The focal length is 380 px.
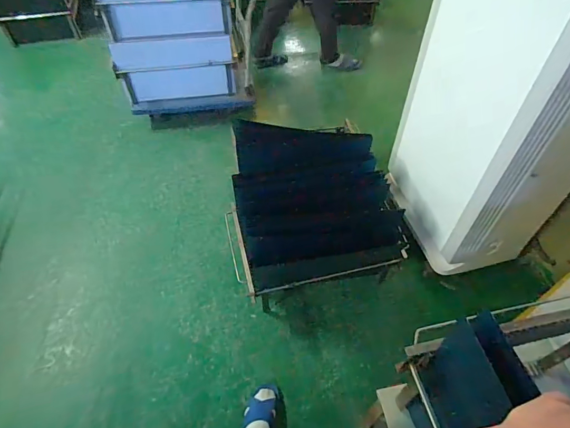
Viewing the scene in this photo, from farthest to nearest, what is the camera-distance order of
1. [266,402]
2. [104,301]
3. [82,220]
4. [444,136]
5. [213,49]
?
1. [213,49]
2. [82,220]
3. [104,301]
4. [444,136]
5. [266,402]

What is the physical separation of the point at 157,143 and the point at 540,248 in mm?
2028

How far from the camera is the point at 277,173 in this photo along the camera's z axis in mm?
1599

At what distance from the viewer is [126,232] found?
70.62 inches

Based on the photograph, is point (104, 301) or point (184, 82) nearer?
point (104, 301)

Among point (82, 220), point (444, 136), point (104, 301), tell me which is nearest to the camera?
point (444, 136)

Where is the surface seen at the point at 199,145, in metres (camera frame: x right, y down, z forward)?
(-0.483, -0.386, 2.140)

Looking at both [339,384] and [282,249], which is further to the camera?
[282,249]

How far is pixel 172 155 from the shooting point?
213.0cm

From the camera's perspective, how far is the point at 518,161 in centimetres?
110.1

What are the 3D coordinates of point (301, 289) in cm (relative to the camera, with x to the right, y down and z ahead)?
(7.1, 30.5, 152.3)

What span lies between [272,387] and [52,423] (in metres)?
0.72

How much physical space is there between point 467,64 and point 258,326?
1.19 meters

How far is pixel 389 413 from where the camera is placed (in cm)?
80.7

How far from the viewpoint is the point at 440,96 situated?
53.44 inches

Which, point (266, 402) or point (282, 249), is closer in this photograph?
point (266, 402)

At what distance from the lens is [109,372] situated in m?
1.37

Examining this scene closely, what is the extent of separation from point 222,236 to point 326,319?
2.040 feet

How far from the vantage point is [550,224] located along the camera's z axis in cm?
151.1

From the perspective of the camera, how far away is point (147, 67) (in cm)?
197.9

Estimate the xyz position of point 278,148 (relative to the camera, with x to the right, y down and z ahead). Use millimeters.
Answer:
(-26, -292, 1657)

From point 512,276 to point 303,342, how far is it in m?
0.95

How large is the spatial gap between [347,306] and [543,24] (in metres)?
1.09
